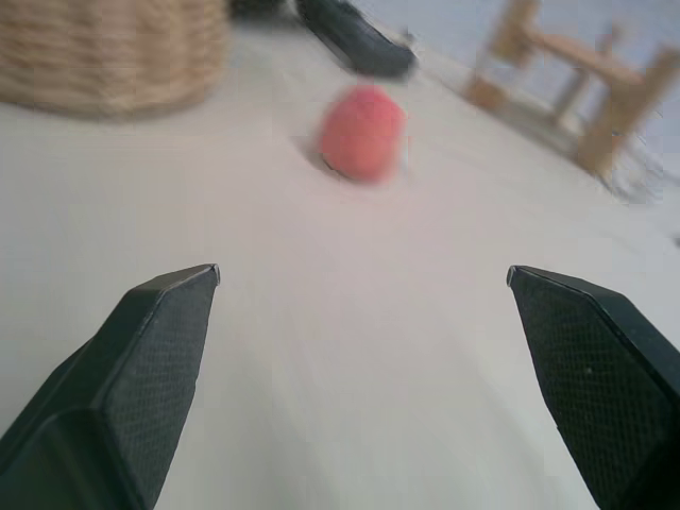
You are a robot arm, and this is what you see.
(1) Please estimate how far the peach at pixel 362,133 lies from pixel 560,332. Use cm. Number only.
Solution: 23.7
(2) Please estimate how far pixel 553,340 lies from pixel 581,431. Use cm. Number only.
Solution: 1.7
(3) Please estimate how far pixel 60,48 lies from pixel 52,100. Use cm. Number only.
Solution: 3.1
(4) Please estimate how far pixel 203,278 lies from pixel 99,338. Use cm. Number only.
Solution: 3.3
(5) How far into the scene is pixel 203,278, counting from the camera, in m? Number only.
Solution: 0.094
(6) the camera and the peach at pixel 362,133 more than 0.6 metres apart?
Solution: no
